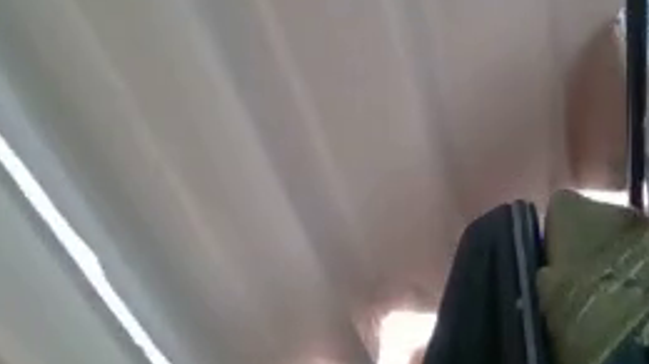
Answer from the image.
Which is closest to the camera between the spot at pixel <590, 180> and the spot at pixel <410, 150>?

The spot at pixel <410, 150>.

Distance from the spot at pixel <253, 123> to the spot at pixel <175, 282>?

Approximately 0.22 metres.

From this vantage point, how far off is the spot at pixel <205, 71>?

Approximately 0.88 metres.

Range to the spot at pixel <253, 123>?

Approximately 0.93 metres.

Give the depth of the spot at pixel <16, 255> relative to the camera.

Approximately 0.90 metres.

